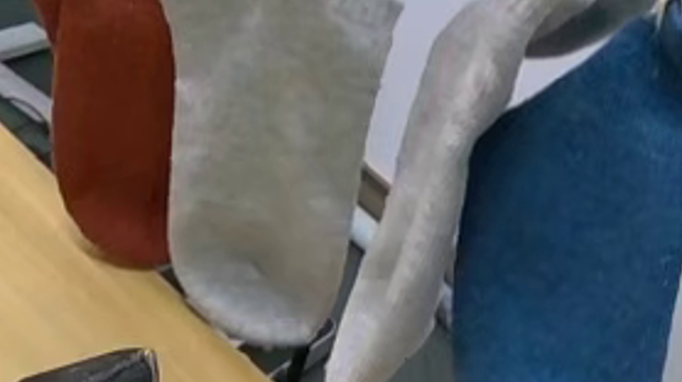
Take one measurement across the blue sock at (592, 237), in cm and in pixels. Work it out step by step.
Real span: about 7.1 cm
Edges: (469, 189), (681, 273)
Apparent span = sqrt((681 - 469)^2 + (273 - 189)^2) = 228 px
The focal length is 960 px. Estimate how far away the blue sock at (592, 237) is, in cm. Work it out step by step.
Distance from the camera = focal length * real span / apparent span = 960 * 7.1 / 228 = 29.9 cm
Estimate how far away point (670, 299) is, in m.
0.294
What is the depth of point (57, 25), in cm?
38.1
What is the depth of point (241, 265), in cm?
40.2
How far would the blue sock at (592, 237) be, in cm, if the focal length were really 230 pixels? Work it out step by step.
Distance from the camera = focal length * real span / apparent span = 230 * 7.1 / 228 = 7.2 cm
